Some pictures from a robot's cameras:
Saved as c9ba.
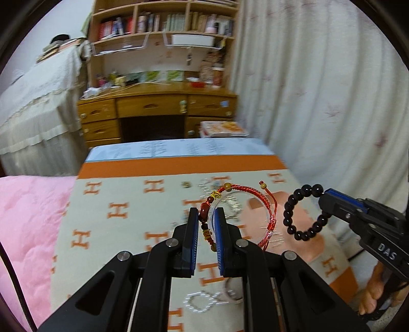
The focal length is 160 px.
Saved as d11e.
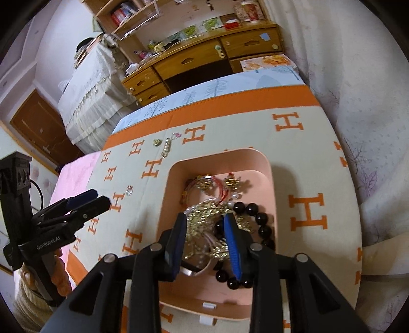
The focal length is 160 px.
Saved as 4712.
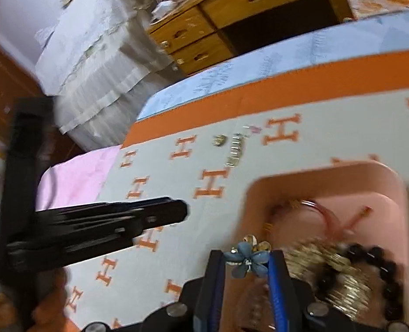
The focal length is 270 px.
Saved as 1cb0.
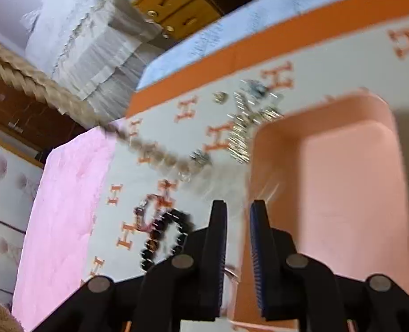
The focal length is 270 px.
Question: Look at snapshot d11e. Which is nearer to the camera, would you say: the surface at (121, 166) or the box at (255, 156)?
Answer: the box at (255, 156)

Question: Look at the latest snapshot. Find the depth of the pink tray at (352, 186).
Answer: roughly 20 cm

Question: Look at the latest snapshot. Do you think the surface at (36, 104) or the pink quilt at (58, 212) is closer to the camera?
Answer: the pink quilt at (58, 212)

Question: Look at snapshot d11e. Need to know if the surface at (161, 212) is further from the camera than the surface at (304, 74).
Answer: no

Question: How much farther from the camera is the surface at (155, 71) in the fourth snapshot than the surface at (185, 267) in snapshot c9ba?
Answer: 56 cm

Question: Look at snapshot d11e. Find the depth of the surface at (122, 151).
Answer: roughly 40 cm

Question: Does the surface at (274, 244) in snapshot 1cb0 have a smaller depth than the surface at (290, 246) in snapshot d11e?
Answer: yes

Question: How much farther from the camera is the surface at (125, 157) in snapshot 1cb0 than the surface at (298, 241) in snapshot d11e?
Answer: 40 cm

